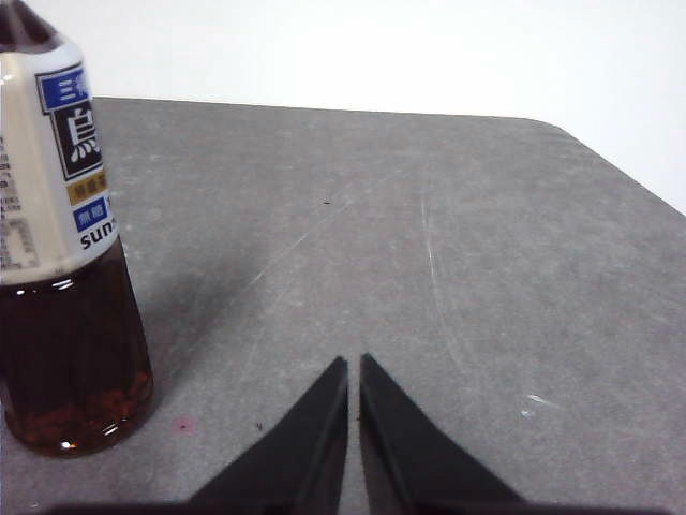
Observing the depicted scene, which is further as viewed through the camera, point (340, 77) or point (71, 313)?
point (340, 77)

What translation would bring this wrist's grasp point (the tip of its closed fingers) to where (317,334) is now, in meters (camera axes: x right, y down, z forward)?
(-0.022, 0.020, 0.180)

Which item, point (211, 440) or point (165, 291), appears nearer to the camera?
point (211, 440)

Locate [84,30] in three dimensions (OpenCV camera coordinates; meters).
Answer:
(-0.328, -0.277, 0.595)

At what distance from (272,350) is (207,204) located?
188 mm

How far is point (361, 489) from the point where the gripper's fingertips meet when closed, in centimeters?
12.3

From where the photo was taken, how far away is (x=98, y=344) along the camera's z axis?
0.199 m

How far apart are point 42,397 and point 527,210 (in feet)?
1.383

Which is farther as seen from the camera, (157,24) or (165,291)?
(157,24)

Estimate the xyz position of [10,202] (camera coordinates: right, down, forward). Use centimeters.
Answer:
(-10.7, -1.7, 15.2)

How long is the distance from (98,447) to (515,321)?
0.256 m

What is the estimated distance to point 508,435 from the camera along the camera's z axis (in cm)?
25.3

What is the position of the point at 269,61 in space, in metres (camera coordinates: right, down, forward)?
(-0.109, -0.258, 0.644)

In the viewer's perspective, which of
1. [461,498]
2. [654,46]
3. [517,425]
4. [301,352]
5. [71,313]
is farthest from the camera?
[654,46]

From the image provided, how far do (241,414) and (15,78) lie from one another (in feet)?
0.579

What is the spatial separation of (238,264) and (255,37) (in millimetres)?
397

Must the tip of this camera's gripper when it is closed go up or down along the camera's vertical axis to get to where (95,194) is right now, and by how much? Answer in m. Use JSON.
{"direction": "up", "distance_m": 0.052}

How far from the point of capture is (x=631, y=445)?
0.255 metres

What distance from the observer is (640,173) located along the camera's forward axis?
739mm

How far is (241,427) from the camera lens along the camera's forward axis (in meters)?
0.243

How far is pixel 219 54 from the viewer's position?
2.071ft

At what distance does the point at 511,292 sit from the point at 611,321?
0.225 ft

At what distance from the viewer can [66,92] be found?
153 mm

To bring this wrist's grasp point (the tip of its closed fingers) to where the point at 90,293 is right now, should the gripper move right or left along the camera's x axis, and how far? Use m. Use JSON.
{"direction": "left", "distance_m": 0.101}

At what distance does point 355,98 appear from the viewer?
680mm

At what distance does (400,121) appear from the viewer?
676 millimetres

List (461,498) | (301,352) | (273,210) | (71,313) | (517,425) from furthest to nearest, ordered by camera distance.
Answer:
(273,210), (301,352), (517,425), (71,313), (461,498)
